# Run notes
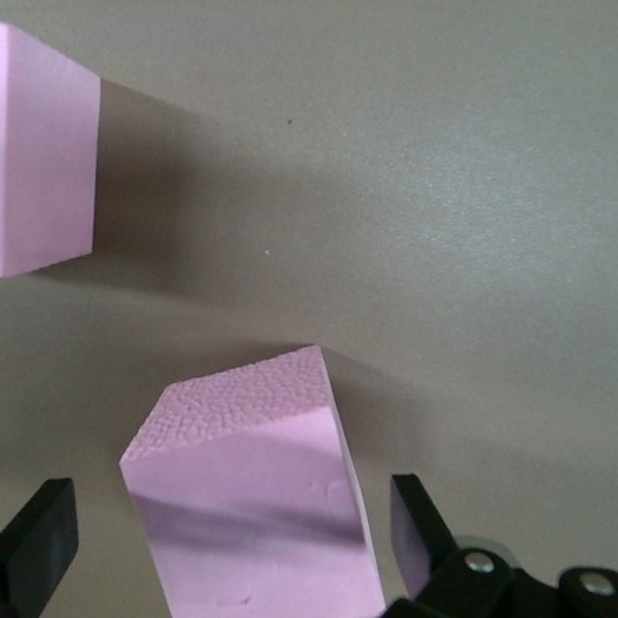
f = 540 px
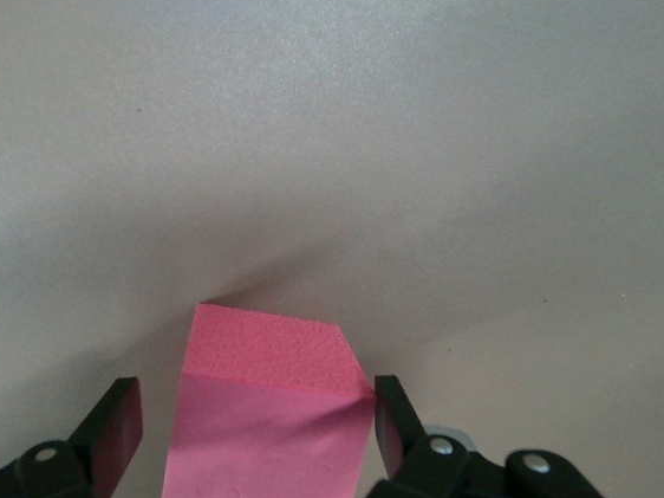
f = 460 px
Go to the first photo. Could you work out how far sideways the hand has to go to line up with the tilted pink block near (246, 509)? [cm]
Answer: right by 0.4
